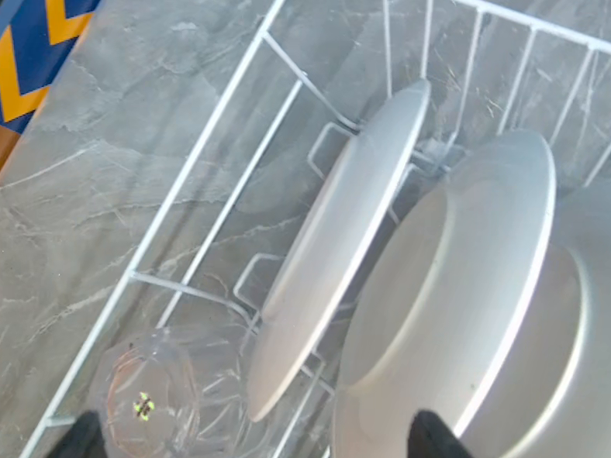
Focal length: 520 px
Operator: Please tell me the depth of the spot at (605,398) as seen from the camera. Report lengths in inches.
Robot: Around 7.4 inches
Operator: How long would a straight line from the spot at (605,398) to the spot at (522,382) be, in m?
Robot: Around 0.035 metres
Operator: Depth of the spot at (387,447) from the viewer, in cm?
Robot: Around 21.2 centimetres
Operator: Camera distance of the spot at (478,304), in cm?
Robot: Around 19.0 centimetres
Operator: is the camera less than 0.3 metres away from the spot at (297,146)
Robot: No
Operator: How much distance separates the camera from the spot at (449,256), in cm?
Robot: Around 21.5 centimetres
